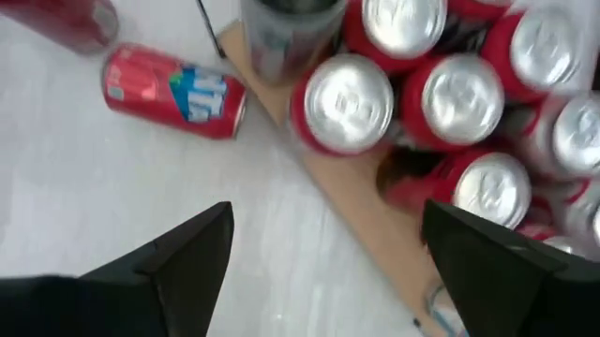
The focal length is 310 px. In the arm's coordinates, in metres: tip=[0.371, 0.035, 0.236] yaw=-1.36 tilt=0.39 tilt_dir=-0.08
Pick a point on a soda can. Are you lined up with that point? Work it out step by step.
Soda can: at (548, 131)
Spot straight below the gripper: (282, 188)
Gap right in the image: about 0.176 m
Gap up in the image: about 0.046 m
Image right, in the arm's axes = (cos(yaw), sin(yaw)) = (cos(-1.36), sin(-1.36)) = (0.209, -0.978)
Image up, in the arm's axes = (-sin(yaw), cos(yaw)) = (0.978, 0.209)
Move = gap right * image right + gap up * image up = 0.176 * (0.209, -0.978) + 0.046 * (0.978, 0.209) = (0.082, -0.163) m
Goal = tip + move = (0.371, 0.035) + (0.082, -0.163) = (0.453, -0.128) m
Length of the move = sqrt(0.082^2 + (-0.163)^2) = 0.182 m
Lined up (within 0.02 m)? 0.182 >= 0.02, so no
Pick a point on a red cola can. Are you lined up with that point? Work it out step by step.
Red cola can: at (161, 89)
Spot straight below the gripper: (282, 188)
Gap right in the image: about -0.110 m
Gap up in the image: about 0.090 m
Image right, in the arm's axes = (cos(yaw), sin(yaw)) = (cos(-1.36), sin(-1.36)) = (0.209, -0.978)
Image up, in the arm's axes = (-sin(yaw), cos(yaw)) = (0.978, 0.209)
Move = gap right * image right + gap up * image up = -0.110 * (0.209, -0.978) + 0.090 * (0.978, 0.209) = (0.065, 0.126) m
Goal = tip + move = (0.371, 0.035) + (0.065, 0.126) = (0.436, 0.161) m
Length of the move = sqrt(0.065^2 + 0.126^2) = 0.142 m
Lined up (within 0.02 m)? 0.142 >= 0.02, so no
